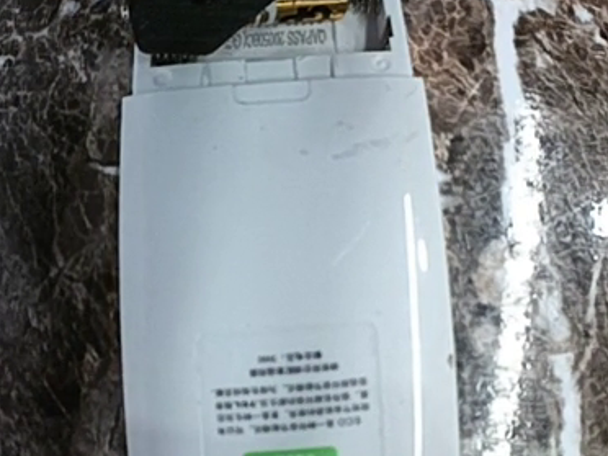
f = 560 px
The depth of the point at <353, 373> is 3.4 in.
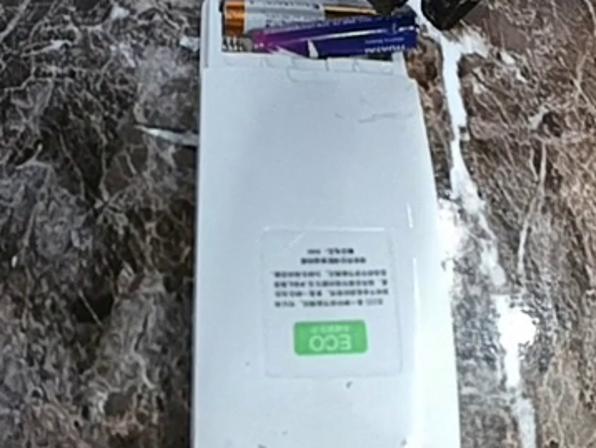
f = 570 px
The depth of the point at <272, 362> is 4.3 in.
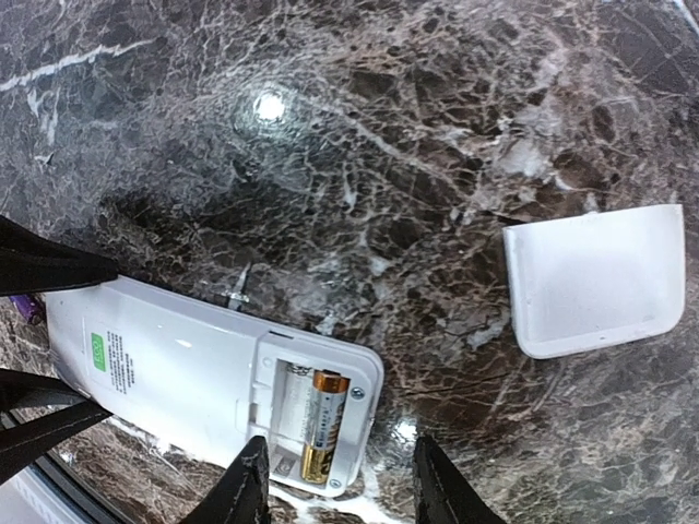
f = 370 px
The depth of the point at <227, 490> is 2.6 in.
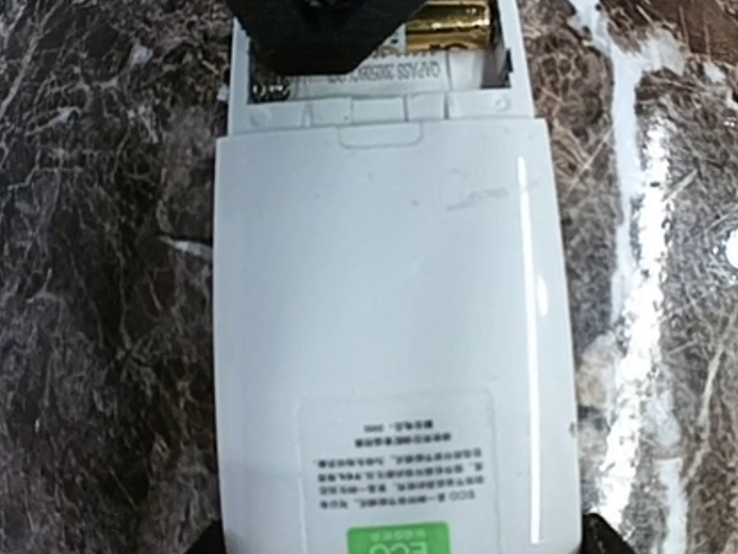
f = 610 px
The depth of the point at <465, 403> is 3.4 in.
